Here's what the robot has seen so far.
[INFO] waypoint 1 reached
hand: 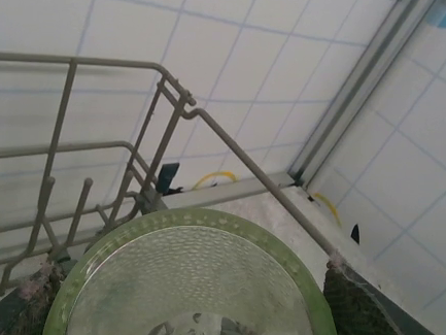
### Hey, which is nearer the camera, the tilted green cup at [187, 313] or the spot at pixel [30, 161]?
The tilted green cup at [187, 313].

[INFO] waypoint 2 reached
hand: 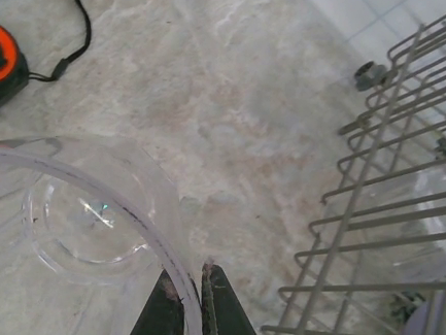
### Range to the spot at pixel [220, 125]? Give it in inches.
13.7 inches.

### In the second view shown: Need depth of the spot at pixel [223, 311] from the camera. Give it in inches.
2.9 inches.

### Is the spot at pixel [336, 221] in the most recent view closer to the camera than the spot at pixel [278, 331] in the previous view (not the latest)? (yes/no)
No.

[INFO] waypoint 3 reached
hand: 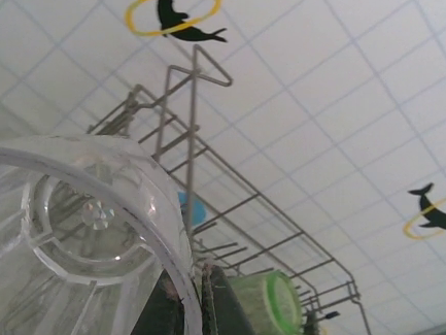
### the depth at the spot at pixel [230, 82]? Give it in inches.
19.8 inches.

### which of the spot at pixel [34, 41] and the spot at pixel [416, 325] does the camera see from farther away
The spot at pixel [416, 325].

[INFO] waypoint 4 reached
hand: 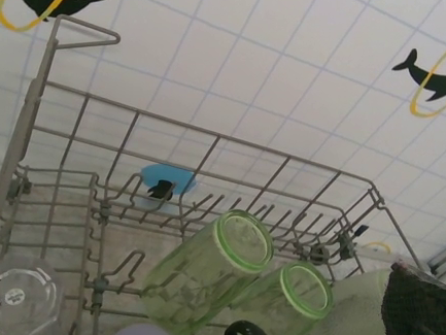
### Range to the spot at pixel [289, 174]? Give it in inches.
25.9 inches.

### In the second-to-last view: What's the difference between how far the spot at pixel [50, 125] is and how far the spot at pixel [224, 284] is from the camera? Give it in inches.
17.5 inches.

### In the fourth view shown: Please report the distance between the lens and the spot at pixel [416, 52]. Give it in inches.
21.2 inches.

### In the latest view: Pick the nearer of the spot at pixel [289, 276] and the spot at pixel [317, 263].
The spot at pixel [289, 276].

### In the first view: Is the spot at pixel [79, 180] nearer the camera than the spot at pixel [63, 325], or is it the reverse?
The spot at pixel [63, 325].

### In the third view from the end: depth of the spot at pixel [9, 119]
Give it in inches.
10.0 inches.

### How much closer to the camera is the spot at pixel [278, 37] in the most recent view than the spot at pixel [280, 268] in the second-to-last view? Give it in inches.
10.5 inches.

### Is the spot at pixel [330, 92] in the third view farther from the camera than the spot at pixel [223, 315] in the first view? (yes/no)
Yes.

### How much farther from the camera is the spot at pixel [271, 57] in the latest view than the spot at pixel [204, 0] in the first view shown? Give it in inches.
7.6 inches.

